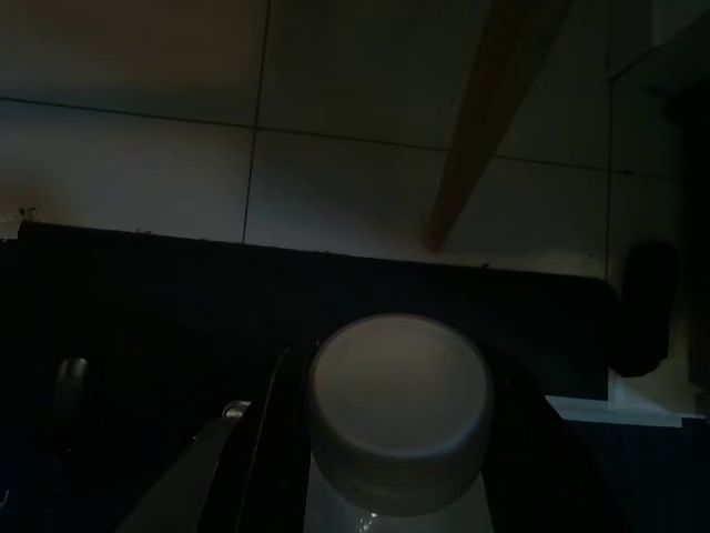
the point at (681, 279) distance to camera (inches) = 23.5
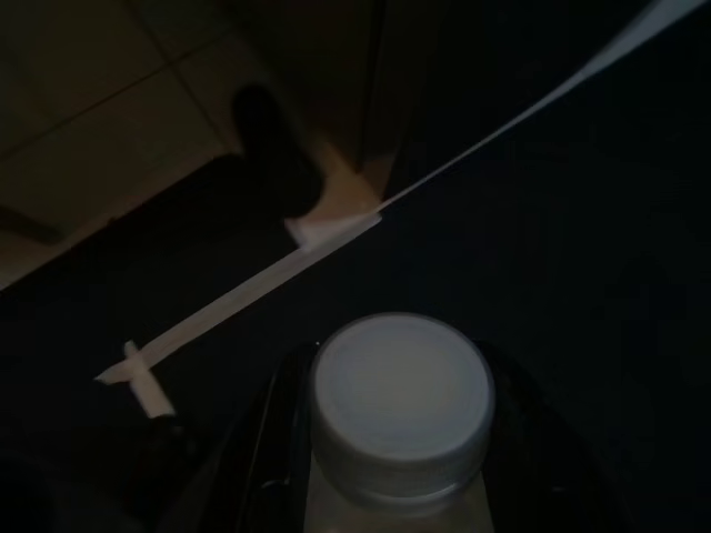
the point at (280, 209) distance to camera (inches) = 22.5
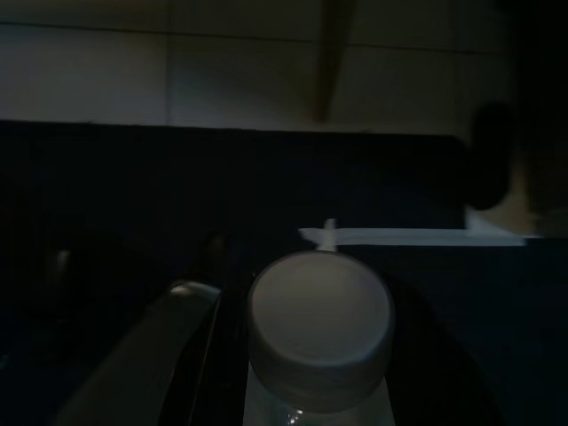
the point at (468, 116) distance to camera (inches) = 24.0
